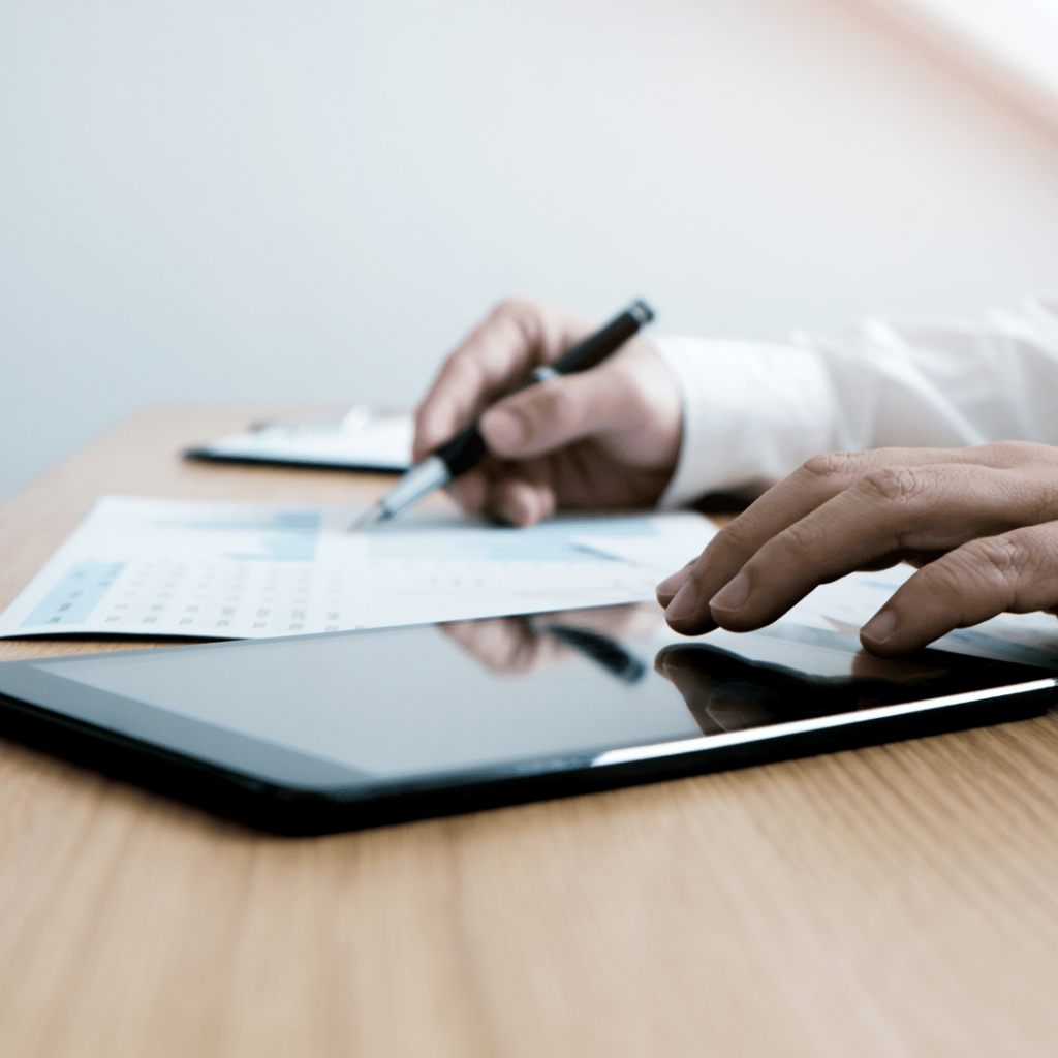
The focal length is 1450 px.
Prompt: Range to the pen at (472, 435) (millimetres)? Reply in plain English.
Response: In this image, the depth of the pen at (472, 435) is roughly 512mm.

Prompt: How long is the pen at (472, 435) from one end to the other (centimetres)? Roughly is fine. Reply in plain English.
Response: Judging from the image, the pen at (472, 435) is about 13cm long.

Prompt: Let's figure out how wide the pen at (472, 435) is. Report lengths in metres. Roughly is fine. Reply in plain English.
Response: The breadth of the pen at (472, 435) is about 0.01m.

